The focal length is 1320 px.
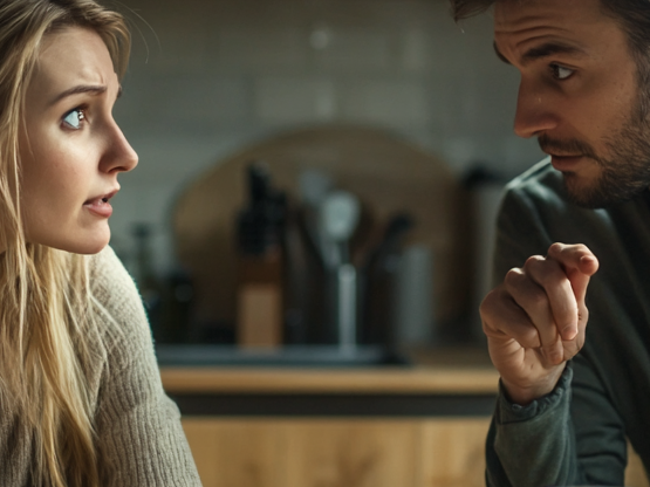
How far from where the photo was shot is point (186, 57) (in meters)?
3.16

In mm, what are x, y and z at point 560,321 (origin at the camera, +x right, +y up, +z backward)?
(229, -75, -1300)

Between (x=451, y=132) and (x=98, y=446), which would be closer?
(x=98, y=446)

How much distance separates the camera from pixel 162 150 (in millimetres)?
3162

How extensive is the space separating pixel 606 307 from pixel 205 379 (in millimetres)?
1075

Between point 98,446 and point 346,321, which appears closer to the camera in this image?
point 98,446

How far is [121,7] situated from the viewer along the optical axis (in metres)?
3.08

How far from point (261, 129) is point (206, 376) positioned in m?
0.86

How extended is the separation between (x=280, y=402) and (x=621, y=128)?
1.24 metres

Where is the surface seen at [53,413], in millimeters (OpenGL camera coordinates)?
(-289, -181, -1423)

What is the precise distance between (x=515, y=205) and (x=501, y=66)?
1571mm

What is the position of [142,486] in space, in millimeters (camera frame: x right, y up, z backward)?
(-189, -250, -1389)

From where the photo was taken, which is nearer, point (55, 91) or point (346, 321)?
point (55, 91)

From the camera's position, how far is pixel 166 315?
309cm

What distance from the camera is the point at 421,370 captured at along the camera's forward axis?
260 centimetres

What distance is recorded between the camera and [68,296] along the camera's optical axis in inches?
58.6

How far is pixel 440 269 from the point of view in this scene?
3185 millimetres

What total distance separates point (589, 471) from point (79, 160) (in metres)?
0.69

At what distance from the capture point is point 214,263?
317 cm

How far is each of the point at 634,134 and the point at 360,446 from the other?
1217 millimetres

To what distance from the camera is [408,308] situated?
3.06 meters
